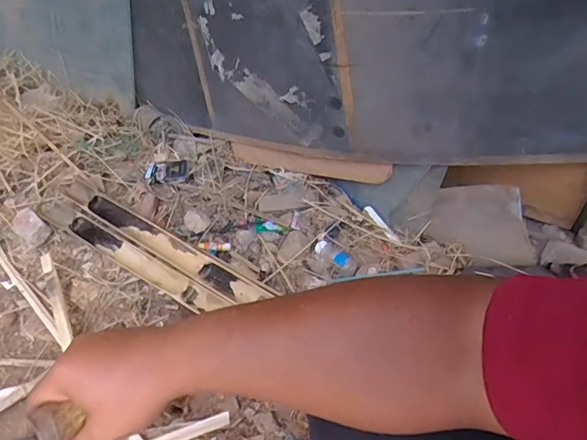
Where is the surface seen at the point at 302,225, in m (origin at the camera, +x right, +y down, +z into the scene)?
(0.021, 0.011, 1.046)

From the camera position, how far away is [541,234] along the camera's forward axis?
103.1 centimetres

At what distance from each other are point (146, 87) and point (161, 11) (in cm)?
26.5

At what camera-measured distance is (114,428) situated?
34.0 centimetres

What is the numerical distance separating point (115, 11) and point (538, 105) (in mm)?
1051

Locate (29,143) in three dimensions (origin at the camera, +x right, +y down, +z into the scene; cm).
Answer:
(-74.4, -21.6, 129.8)

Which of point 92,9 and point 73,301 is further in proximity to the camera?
point 92,9

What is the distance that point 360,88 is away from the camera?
97.3 centimetres

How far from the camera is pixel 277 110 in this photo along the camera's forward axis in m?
1.035

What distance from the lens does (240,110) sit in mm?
1119

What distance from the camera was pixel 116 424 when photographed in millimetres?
340

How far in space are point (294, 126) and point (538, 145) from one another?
492 mm

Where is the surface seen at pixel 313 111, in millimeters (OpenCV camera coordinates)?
(42, -228, 970)

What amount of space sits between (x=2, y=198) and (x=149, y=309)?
56.9 cm

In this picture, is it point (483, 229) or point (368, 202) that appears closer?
point (483, 229)

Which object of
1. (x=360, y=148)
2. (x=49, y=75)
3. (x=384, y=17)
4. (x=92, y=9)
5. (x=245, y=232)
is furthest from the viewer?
(x=49, y=75)

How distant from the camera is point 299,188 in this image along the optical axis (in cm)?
109.3

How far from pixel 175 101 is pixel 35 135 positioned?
0.413m

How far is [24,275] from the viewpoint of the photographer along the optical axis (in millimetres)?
1082

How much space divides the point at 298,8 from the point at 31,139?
2.929ft

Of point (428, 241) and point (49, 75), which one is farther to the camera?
point (49, 75)

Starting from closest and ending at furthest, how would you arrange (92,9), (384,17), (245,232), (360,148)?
(384,17)
(360,148)
(245,232)
(92,9)

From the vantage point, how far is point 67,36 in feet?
4.500
